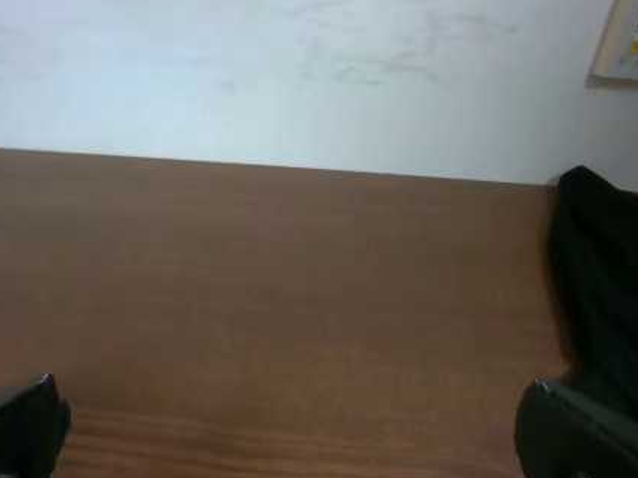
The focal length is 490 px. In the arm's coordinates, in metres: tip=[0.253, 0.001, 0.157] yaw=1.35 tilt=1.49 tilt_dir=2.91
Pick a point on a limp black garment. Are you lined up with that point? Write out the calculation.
Limp black garment: at (634, 299)
Going straight down, the gripper lands: below the picture
Offset right in the picture ≈ 0.282 m
Offset up in the picture ≈ 0.243 m
Picture right, in the arm's axes = (cos(yaw), sin(yaw)) = (cos(1.35), sin(1.35)) = (0.219, 0.976)
Picture up, in the arm's axes = (-sin(yaw), cos(yaw)) = (-0.976, 0.219)
Move = offset right × picture right + offset up × picture up = 0.282 × (0.219, 0.976) + 0.243 × (-0.976, 0.219) = (-0.175, 0.328) m
Goal = tip + move = (0.253, 0.001) + (-0.175, 0.328) = (0.078, 0.329) m
Distance to move = √((-0.175)² + 0.328²) = 0.372 m
Lined up (within 0.02 m)? 0.372 ≥ 0.02, so no
